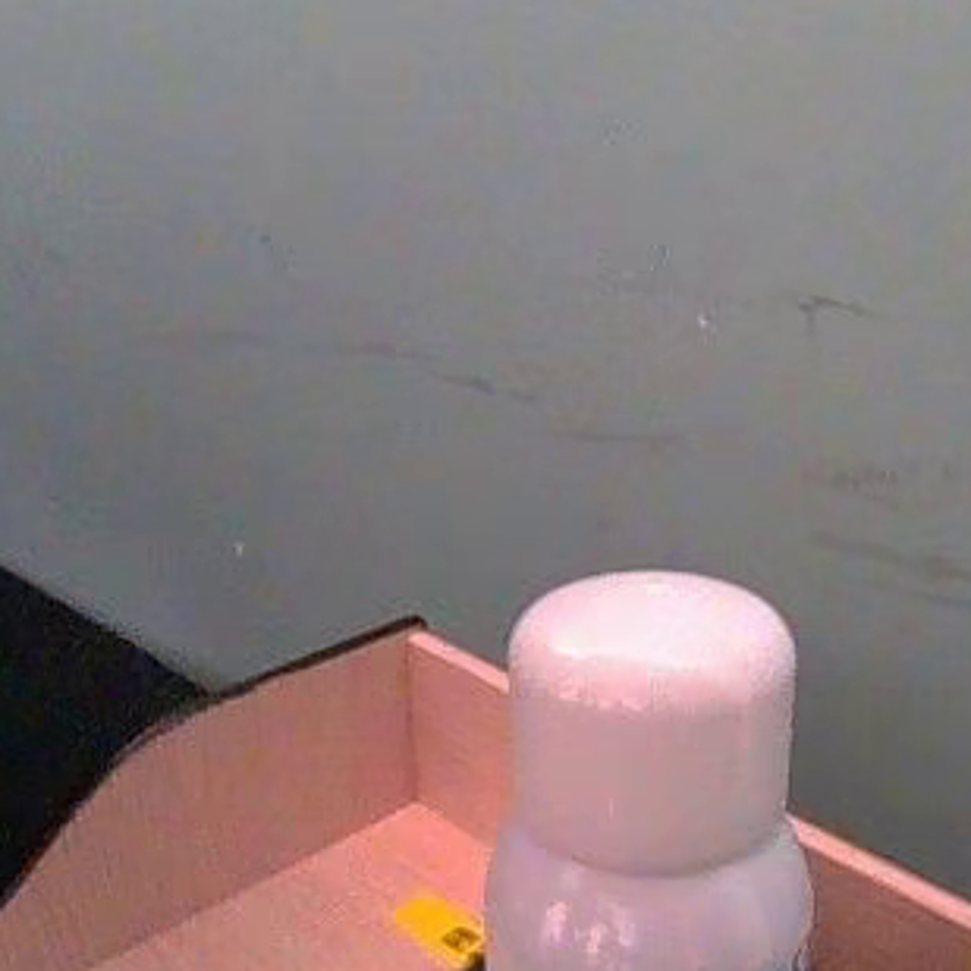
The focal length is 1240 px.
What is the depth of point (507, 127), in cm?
34.7
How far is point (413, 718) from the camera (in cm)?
34.0
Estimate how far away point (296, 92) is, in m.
0.400
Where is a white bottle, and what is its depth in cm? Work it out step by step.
Position in the image: (648, 890)
Edges: (491, 939), (806, 939)
Apparent size = 806 - 491 = 315 px
Physical size ≈ 3.6 cm
Depth = focal length × physical size / apparent size = 1240 × 3.6 / 315 = 14.2 cm
